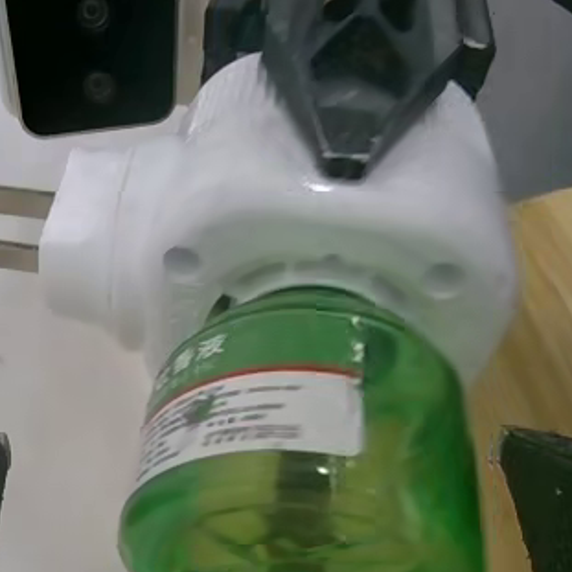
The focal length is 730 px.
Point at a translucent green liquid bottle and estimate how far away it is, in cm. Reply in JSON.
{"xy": [322, 539], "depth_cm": 8.6}
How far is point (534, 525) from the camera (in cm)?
9.2
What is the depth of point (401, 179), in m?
0.10
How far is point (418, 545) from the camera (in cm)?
8.9
